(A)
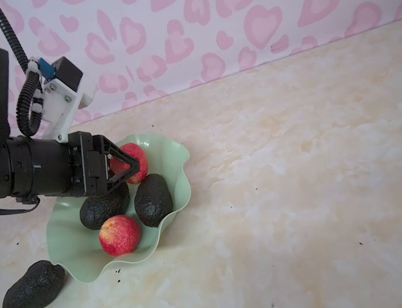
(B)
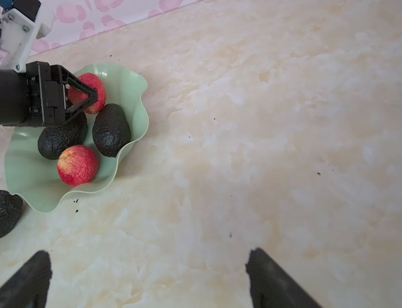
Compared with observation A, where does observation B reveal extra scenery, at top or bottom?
Bottom.
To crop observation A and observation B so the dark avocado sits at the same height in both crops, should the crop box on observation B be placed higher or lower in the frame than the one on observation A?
Higher.
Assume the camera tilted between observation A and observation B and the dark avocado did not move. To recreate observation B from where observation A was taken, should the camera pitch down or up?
Down.
